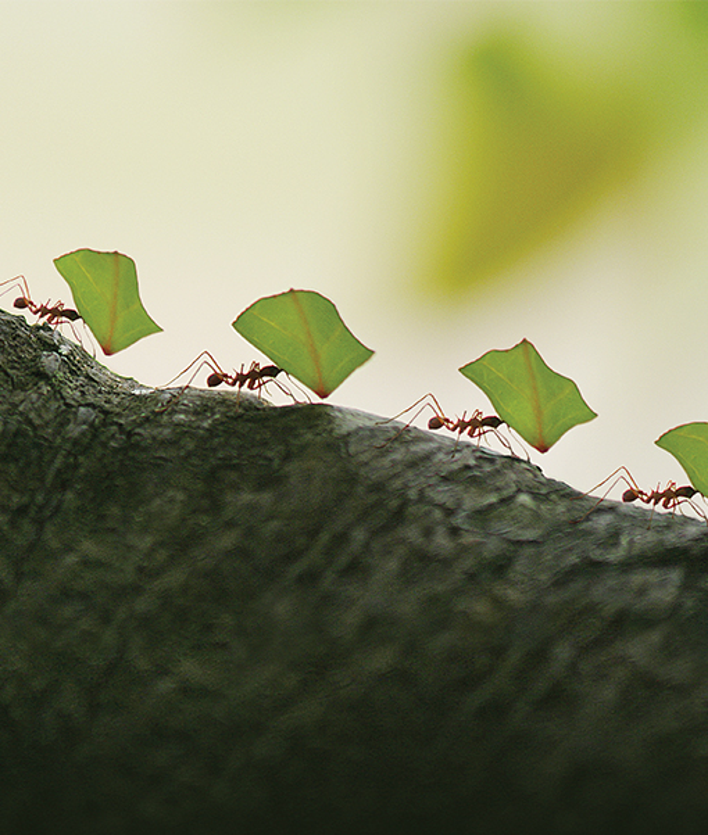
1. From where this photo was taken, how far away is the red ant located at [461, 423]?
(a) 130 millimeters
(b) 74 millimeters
(a) 130 millimeters
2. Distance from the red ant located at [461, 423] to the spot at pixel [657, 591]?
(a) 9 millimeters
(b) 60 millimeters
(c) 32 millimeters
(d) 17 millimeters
(c) 32 millimeters
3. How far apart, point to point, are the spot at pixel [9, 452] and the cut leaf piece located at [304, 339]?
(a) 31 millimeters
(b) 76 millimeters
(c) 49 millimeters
(a) 31 millimeters
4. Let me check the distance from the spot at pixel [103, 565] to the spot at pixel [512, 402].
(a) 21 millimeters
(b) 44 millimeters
(b) 44 millimeters
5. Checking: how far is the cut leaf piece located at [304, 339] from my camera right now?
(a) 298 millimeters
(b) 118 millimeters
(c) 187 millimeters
(b) 118 millimeters
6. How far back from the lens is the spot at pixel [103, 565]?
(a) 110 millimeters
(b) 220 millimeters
(a) 110 millimeters
